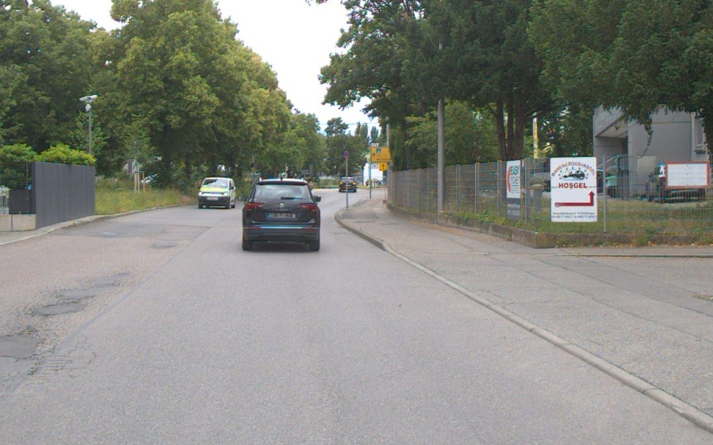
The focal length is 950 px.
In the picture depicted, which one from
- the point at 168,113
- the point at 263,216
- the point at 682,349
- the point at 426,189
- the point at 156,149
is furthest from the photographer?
the point at 156,149

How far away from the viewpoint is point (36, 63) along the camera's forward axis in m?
59.1

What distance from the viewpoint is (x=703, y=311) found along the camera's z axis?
11378 millimetres

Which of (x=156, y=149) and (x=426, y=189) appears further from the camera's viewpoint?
(x=156, y=149)

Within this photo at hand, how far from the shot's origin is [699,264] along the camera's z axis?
1606cm

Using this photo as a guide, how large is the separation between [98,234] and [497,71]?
13.0 meters

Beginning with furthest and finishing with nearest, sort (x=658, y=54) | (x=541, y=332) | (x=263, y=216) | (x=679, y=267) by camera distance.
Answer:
(x=263, y=216)
(x=658, y=54)
(x=679, y=267)
(x=541, y=332)

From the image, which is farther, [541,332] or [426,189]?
[426,189]

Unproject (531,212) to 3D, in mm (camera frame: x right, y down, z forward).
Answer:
(3803, -211, 20964)

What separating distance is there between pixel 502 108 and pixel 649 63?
10.3 meters

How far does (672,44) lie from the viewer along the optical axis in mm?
19512

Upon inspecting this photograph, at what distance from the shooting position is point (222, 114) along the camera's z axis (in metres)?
62.0

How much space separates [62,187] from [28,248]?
8.56 meters

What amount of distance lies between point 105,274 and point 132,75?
144 ft

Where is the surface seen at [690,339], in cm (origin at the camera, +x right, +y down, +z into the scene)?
(319, 106, 935)

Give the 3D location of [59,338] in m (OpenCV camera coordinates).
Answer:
(-2.95, 1.10, 9.32)

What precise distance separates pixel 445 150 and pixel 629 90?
1081 centimetres

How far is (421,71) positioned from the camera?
28304 millimetres

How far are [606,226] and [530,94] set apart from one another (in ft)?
29.9

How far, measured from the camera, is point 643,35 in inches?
776

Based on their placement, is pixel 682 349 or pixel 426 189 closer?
pixel 682 349

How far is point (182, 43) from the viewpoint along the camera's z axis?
59510 millimetres

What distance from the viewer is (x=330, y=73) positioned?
43.2m
